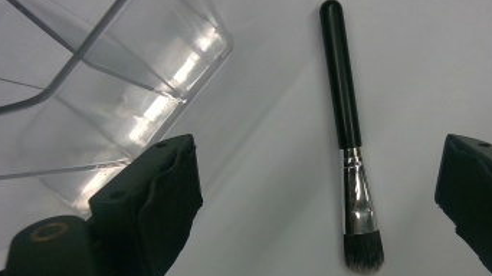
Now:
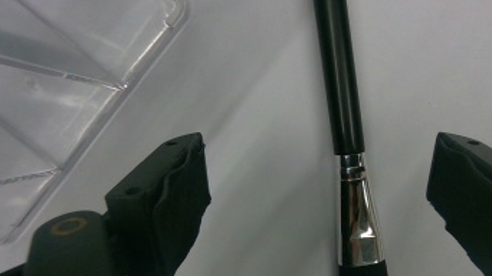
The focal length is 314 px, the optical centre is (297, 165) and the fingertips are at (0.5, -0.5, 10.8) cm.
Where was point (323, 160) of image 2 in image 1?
[330, 154]
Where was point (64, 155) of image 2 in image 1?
[137, 149]
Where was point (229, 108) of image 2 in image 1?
[259, 117]
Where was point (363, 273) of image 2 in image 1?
[362, 240]
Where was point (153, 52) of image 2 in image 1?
[205, 76]
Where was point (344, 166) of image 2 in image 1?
[346, 157]
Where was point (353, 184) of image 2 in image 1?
[353, 170]
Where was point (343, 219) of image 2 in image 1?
[346, 197]
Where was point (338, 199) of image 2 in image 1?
[342, 182]
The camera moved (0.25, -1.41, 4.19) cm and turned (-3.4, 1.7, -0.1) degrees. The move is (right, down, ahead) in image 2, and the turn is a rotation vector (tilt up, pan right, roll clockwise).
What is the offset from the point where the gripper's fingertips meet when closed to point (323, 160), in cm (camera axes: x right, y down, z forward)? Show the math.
In image 1: (330, 154)
Lens distortion: small
Without the rotation = (330, 154) rotated by (3.4, -1.7, 0.1) degrees = (321, 135)
Disparity in y = 135 - 160 = -25 px
Pixels from centre = 135 - 165 = -30 px
Depth = (focal length × move down - pixels from centre × move ahead) / disparity = (314 × (-1.41) - (-30) × 4.19) / (-25) = (-442.74 - (-125.7)) / (-25) = -317.04 / (-25) = 12.7 cm
Right of the camera = (x - centre x) × depth / focal length = (323 - 297) × 12.7 / 314 = 1.1 cm
Down from the camera = (y - centre y) × depth / focal length = (160 - 165) × 12.7 / 314 = -0.2 cm
Offset = (right, down, depth) - fingertips = (1.1, -0.2, 12.7) - (0.5, -0.5, 10.8) = (0.6, 0.3, 1.9) cm
Between the fingers? no
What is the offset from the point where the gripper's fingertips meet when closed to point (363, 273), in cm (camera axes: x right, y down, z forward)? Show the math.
In image 1: (362, 240)
Lens distortion: small
Without the rotation = (362, 240) rotated by (3.4, -1.7, 0.1) degrees = (351, 220)
Disparity in y = 220 - 273 = -53 px
Pixels from centre = 220 - 165 = 55 px
Depth = (focal length × move down - pixels from centre × move ahead) / disparity = (314 × (-1.41) - 55 × 4.19) / (-53) = (-442.74 - 230.45) / (-53) = -673.19 / (-53) = 12.7 cm
Right of the camera = (x - centre x) × depth / focal length = (363 - 297) × 12.7 / 314 = 2.7 cm
Down from the camera = (y - centre y) × depth / focal length = (273 - 165) × 12.7 / 314 = 4.4 cm
Offset = (right, down, depth) - fingertips = (2.7, 4.4, 12.7) - (0.5, -0.5, 10.8) = (2.2, 4.9, 1.9) cm
Between the fingers? no
